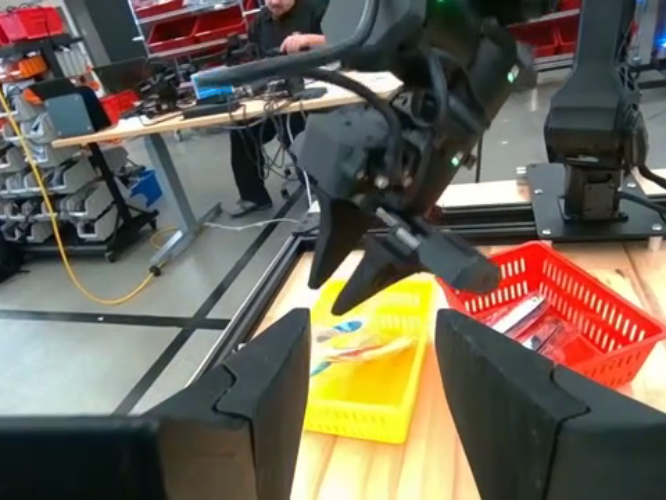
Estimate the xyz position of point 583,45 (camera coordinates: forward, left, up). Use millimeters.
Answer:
(429, -241, 197)

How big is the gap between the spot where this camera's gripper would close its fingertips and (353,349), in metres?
0.282

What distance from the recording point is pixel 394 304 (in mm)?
431

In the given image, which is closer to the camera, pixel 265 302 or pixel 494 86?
pixel 494 86

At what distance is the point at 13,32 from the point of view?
2.226 metres

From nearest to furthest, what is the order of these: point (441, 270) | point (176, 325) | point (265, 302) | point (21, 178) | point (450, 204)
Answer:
1. point (441, 270)
2. point (265, 302)
3. point (450, 204)
4. point (176, 325)
5. point (21, 178)

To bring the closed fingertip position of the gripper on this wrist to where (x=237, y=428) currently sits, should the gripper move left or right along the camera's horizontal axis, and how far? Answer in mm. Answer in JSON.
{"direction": "left", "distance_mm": 23}

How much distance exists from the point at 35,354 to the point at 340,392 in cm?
220.8

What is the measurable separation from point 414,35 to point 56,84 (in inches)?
101.03

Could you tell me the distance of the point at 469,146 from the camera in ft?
0.923

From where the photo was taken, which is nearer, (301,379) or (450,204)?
(301,379)

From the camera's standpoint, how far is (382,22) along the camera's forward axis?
0.219 meters

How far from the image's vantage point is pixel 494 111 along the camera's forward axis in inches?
10.89

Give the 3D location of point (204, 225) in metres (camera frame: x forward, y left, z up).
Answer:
(2.946, 0.840, 0.158)

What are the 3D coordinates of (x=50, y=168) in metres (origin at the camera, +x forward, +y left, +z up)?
(2.494, 1.573, 0.452)

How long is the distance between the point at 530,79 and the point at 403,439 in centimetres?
26.7

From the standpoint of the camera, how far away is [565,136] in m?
0.456

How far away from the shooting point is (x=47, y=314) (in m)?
2.381

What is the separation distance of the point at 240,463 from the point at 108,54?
567.1 cm

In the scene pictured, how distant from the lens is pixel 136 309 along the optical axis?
2.234m

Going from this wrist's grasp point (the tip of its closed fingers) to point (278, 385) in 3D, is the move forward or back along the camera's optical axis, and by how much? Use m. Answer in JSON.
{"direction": "back", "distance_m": 0.037}

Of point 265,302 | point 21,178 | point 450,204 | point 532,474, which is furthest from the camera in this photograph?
point 21,178

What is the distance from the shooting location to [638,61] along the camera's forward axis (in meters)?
3.477

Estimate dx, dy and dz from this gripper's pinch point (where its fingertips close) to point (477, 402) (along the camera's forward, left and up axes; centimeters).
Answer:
(-2.8, -1.6, -0.8)

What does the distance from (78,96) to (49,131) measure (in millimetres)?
296

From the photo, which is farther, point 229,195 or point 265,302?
point 229,195

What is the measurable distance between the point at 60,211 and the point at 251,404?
3039mm
